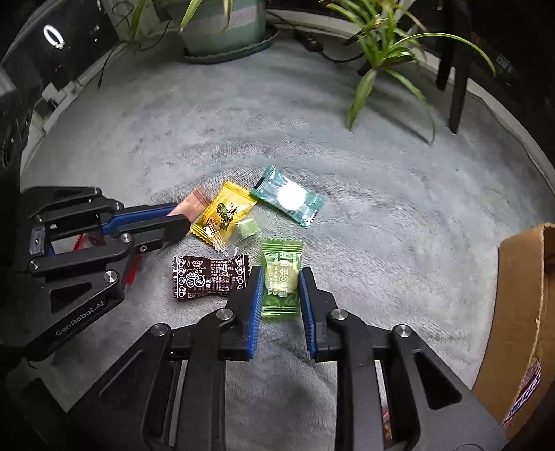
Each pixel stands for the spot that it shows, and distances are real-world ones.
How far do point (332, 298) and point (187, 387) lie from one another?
7.0 centimetres

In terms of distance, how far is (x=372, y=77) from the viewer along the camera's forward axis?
149 mm

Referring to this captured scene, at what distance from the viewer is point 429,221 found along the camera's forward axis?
13.6 cm

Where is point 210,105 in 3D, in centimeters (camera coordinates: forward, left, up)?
(19.0, 7.0, 11.9)

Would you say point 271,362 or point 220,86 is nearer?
point 271,362

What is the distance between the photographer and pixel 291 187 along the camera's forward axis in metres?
0.142

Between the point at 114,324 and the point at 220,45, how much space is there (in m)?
0.332

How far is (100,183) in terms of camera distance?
169mm

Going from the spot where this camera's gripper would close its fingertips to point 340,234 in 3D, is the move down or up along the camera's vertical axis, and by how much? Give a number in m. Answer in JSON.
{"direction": "up", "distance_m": 0.027}

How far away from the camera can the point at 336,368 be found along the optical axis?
108mm

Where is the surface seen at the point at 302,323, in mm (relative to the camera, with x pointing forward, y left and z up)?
(121, -15, -64)

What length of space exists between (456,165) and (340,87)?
14.4cm

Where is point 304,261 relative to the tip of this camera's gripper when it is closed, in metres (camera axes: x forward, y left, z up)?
(0.002, -0.015, 0.011)

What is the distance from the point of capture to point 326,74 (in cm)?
19.8

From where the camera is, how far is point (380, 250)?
0.434 ft

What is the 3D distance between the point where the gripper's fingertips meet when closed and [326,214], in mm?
53

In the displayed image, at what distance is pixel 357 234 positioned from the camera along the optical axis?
13.6 cm

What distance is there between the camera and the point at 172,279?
134 mm

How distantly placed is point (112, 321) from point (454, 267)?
27.9 centimetres

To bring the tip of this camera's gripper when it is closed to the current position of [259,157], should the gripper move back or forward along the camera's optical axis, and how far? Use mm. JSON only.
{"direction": "forward", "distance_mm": 27}

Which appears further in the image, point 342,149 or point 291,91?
point 291,91

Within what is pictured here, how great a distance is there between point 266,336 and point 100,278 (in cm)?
10.4

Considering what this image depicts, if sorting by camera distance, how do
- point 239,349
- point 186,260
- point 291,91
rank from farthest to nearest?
1. point 291,91
2. point 186,260
3. point 239,349

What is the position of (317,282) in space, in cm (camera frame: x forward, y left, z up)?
(12.8, -2.4, -3.8)

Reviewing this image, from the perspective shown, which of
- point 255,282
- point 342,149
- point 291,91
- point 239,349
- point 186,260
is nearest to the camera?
point 239,349

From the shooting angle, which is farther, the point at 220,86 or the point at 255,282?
the point at 220,86

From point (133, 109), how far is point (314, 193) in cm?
27.0
